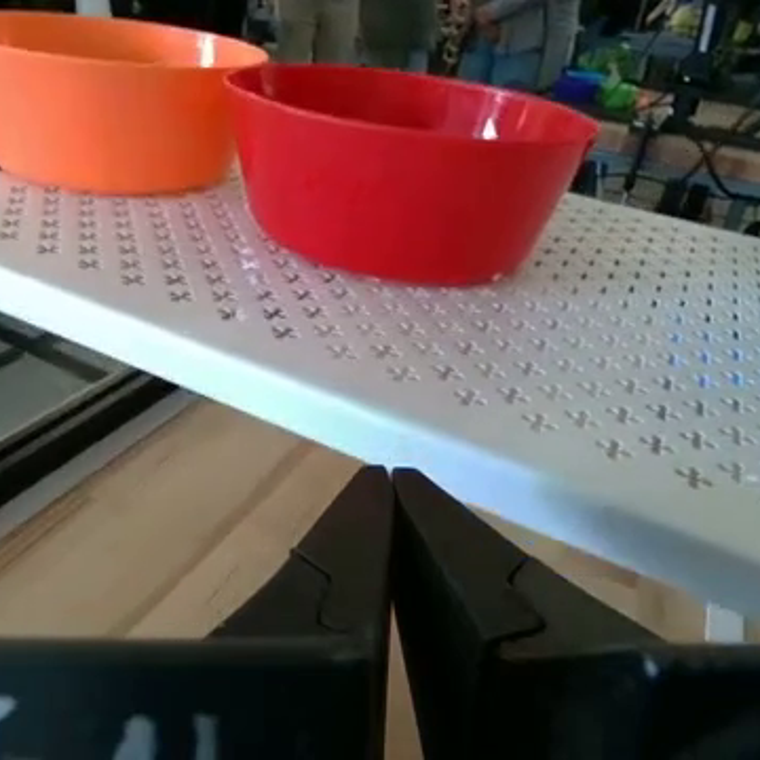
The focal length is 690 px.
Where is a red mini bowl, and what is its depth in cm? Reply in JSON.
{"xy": [408, 167], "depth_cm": 18.9}
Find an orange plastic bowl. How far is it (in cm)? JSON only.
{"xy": [93, 98], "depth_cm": 22.2}
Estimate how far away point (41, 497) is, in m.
0.338
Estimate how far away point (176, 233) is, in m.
0.228
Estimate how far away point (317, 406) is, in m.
0.156
